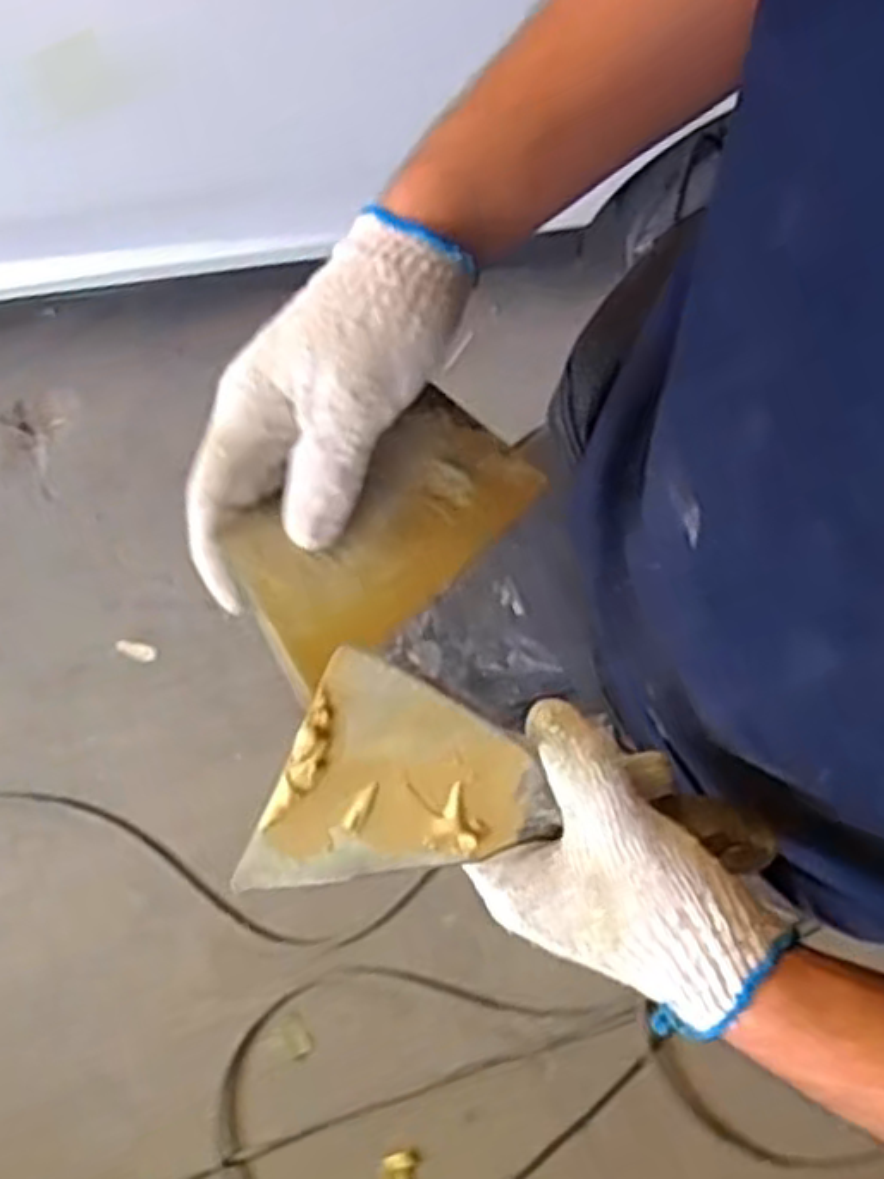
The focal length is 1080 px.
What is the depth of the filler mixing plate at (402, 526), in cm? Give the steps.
Edge pixels: (268, 641), (521, 450)
True span ≈ 12.4 cm
Span in pixels = √((521 - 268)² + (641 - 450)²) = 317 px
Distance from the camera = focal length · true span / span in pixels = 1080 · 12.4 / 317 = 42.2 cm
